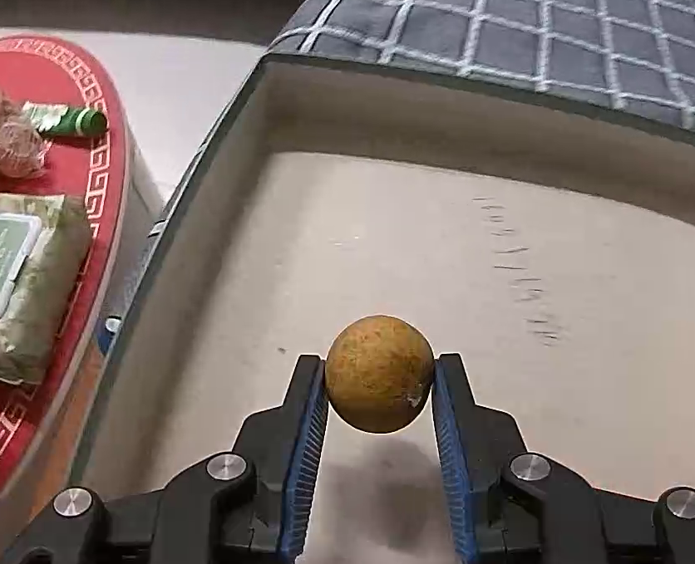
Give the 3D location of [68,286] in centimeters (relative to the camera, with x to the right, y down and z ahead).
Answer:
(-22.9, 0.7, 37.7)

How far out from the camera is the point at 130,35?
112.4 centimetres

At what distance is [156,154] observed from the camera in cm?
94.7

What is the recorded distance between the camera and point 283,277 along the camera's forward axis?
0.579 ft

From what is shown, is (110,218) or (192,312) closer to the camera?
(192,312)

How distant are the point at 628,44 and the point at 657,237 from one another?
14.2cm

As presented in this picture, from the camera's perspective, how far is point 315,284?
17.4 cm

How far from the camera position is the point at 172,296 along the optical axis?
15.5cm

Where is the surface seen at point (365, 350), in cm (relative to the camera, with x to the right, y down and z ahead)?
(0.4, 1.5, 11.0)

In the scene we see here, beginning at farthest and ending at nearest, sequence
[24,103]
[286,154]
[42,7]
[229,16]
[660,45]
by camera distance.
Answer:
1. [42,7]
2. [229,16]
3. [24,103]
4. [660,45]
5. [286,154]

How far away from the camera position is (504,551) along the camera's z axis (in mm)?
67

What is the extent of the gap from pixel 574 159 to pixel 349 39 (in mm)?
126

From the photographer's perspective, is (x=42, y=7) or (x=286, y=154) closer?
(x=286, y=154)

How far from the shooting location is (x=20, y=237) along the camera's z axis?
1.161 feet

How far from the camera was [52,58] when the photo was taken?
0.562 m

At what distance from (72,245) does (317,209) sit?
291 millimetres

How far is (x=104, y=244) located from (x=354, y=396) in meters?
0.381

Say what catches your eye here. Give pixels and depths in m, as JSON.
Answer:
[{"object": "red round stool", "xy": [104, 172], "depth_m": 0.460}, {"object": "white tray", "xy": [625, 203], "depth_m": 0.185}, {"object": "round tan fruit", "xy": [380, 385], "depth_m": 0.108}, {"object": "wipes pack", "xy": [14, 273], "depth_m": 0.338}]
